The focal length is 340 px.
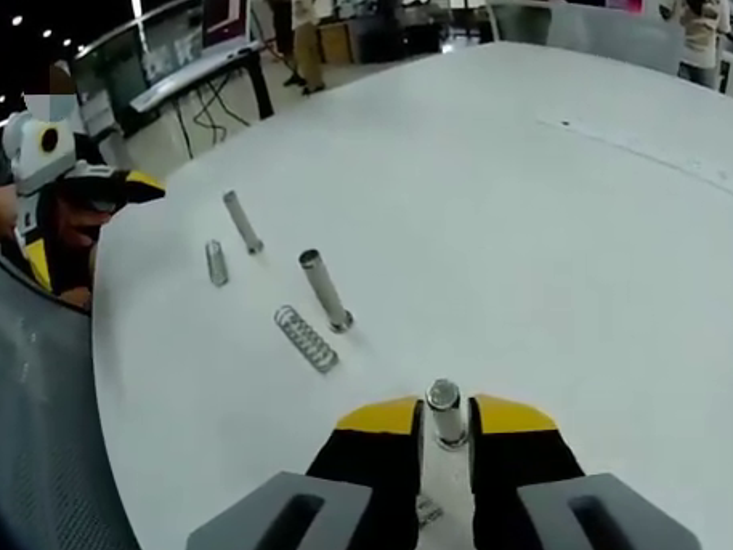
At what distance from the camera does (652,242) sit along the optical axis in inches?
7.37

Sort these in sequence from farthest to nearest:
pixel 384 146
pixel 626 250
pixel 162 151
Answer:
1. pixel 162 151
2. pixel 384 146
3. pixel 626 250

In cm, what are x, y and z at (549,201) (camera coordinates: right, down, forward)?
(15.1, -6.1, 24.9)

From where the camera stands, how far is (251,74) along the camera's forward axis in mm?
730

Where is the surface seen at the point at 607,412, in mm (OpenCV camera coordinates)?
(114, 72, 127)

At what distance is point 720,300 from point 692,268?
35 mm

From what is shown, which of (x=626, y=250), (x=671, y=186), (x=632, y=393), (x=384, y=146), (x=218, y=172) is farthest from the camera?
(x=218, y=172)

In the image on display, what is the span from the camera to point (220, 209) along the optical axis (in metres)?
0.372

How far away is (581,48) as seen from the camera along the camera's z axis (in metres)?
0.723

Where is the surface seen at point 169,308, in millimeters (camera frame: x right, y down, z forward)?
(-179, 32, 269)

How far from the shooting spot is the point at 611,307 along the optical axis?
0.166 m

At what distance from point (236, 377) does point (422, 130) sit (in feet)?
1.152

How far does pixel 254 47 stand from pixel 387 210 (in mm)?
499

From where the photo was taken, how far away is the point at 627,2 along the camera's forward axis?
1.646 metres

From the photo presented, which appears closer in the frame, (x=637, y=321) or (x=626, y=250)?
(x=637, y=321)

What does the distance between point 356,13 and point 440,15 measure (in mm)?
1293

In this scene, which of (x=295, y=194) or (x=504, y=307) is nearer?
(x=504, y=307)

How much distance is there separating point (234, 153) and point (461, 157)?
373mm

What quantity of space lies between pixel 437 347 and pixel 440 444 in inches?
2.25

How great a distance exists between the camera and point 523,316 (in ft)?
0.598

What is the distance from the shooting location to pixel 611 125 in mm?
327

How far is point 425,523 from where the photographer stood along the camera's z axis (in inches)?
4.74

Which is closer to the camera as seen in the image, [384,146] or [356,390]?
[356,390]
